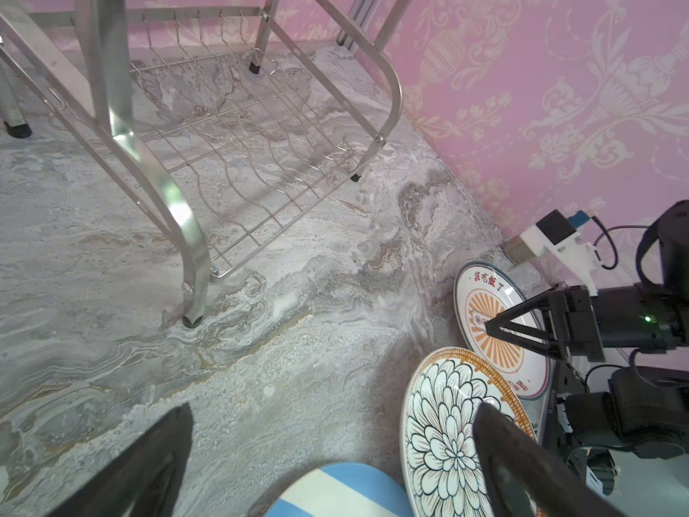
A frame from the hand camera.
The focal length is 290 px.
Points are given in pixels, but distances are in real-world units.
Operator: Measure the straight-line distance from the spot at (491, 58) to the spot at (656, 113).
Robot: Approx. 275 millimeters.
Operator: What is the distance between the camera and the spot at (288, 172)?
Robot: Approx. 401 millimeters.
Operator: Measure the spot at (288, 172) to the spot at (159, 140), straight line.
Robot: Approx. 156 millimeters.
